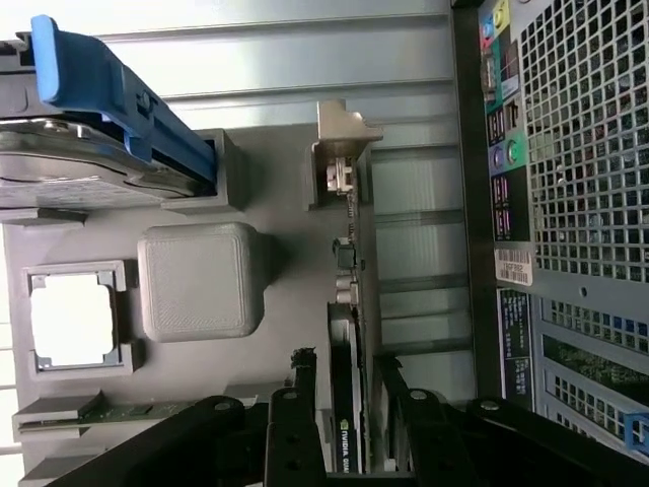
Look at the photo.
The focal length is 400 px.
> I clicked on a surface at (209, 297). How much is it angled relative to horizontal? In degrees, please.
1 deg.
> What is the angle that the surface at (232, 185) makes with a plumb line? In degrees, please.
4 deg.
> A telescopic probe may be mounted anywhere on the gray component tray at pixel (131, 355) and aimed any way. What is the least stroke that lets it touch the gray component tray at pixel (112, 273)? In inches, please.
1.2 in.
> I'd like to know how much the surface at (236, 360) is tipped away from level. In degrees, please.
2 deg.
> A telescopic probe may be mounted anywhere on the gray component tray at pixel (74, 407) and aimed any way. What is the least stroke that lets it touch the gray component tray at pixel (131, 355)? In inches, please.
0.4 in.
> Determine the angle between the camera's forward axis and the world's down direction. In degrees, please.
1 deg.
